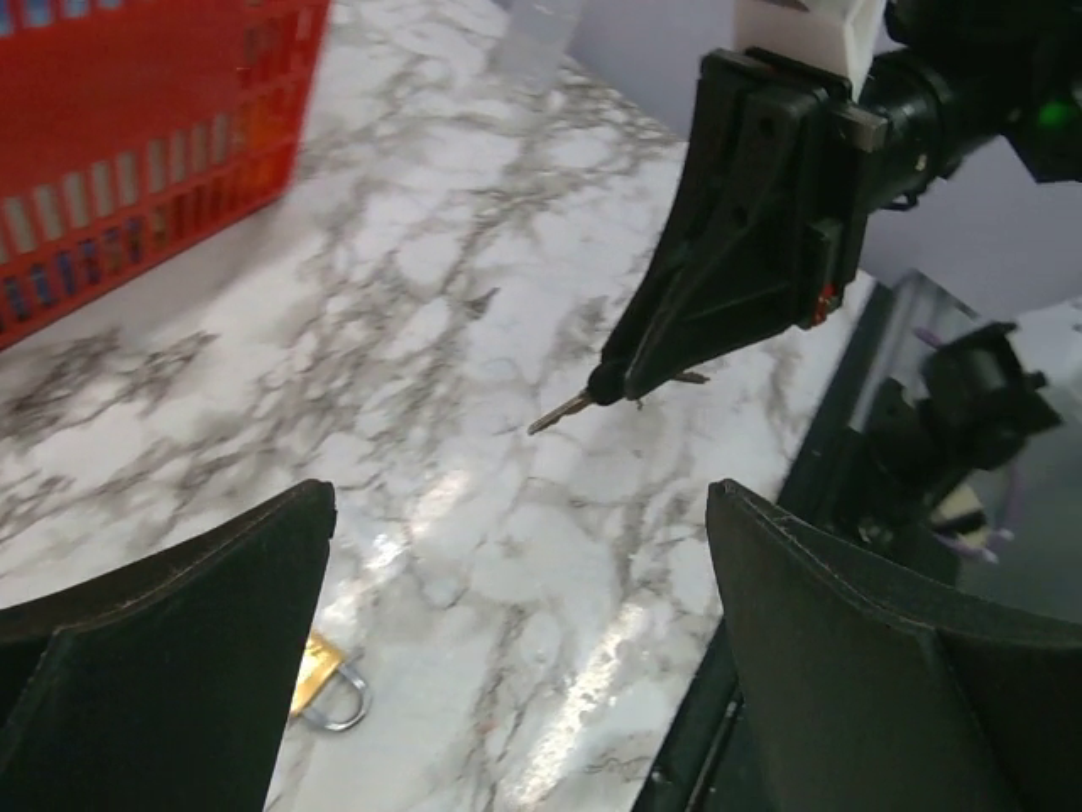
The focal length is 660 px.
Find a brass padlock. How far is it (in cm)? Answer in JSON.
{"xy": [325, 663], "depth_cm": 33.9}
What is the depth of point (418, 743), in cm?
34.4
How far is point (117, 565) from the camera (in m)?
0.340
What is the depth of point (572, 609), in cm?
41.2
